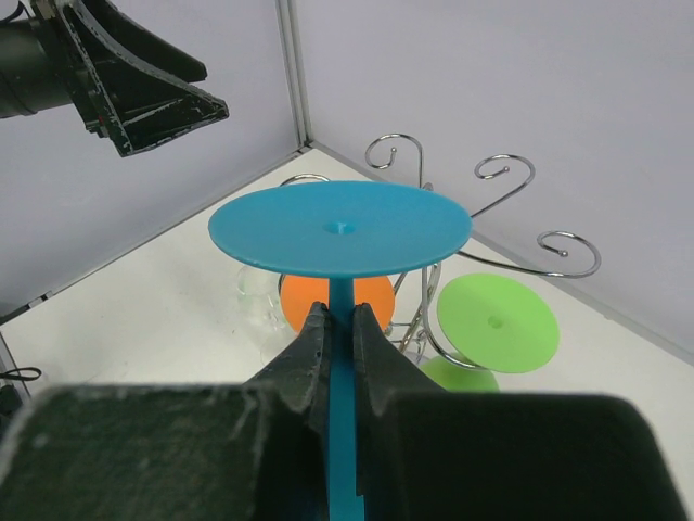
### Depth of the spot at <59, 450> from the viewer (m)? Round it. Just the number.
0.03

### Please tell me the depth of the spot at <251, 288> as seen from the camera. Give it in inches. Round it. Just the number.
28

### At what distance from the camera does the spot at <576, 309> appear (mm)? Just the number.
667

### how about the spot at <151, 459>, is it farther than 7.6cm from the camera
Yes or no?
No

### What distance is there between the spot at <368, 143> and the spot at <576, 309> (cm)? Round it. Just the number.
52

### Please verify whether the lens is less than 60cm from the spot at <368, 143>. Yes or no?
No

